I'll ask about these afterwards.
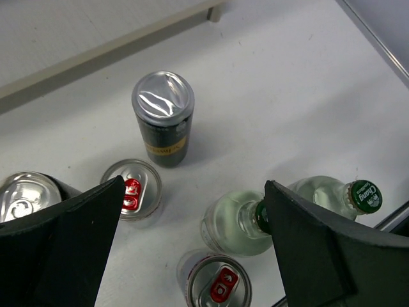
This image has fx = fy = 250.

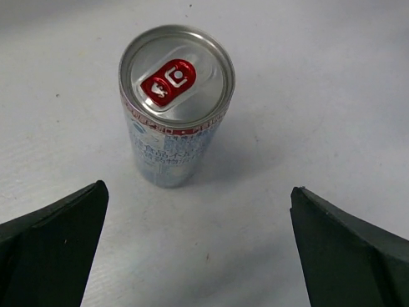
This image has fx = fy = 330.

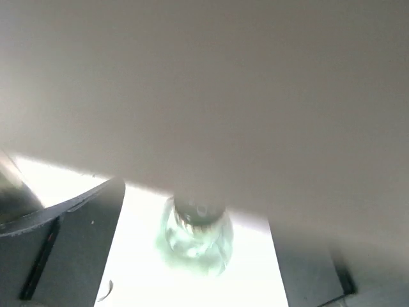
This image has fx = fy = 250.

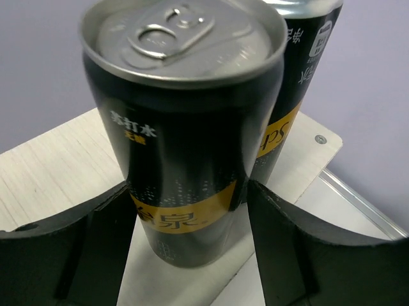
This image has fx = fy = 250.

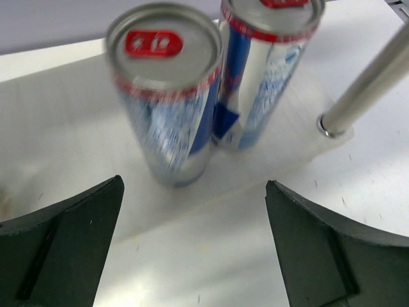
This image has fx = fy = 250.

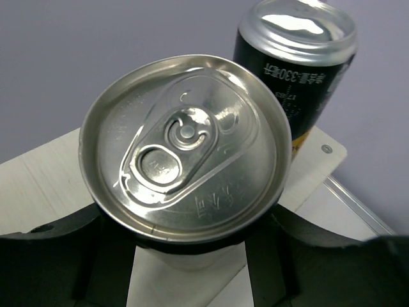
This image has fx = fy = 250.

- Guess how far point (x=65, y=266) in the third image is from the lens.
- 0.090 meters
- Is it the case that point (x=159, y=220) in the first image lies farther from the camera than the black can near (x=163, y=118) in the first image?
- yes
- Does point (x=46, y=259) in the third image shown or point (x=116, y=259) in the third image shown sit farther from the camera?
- point (x=116, y=259) in the third image shown
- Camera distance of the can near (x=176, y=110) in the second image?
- 0.139 meters
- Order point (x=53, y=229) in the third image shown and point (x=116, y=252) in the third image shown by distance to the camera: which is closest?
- point (x=53, y=229) in the third image shown
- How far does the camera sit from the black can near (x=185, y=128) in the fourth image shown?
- 0.064 meters
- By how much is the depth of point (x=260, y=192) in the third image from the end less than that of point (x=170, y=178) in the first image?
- 0.227 meters
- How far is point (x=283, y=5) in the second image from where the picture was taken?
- 0.332 meters
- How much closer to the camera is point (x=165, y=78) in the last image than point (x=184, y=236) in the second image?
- 0.136 meters
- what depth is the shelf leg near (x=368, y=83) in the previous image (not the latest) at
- 0.188 meters
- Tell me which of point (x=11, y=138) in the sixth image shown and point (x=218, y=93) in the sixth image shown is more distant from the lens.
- point (x=11, y=138) in the sixth image shown
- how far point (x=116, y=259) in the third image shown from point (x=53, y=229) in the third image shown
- 0.195 meters
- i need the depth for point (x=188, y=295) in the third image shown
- 0.246 meters
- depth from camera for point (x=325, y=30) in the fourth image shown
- 0.093 meters
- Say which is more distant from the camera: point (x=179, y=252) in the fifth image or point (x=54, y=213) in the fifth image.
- point (x=179, y=252) in the fifth image
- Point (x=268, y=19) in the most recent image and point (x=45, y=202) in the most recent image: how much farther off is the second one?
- 0.085 meters
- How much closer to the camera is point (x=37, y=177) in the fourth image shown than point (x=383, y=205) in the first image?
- 0.196 meters
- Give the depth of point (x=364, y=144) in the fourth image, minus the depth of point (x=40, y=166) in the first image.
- 0.286 meters
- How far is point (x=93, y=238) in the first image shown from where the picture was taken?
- 0.110 meters
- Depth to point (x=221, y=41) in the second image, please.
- 0.309 meters
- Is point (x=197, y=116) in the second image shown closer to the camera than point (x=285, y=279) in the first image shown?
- no
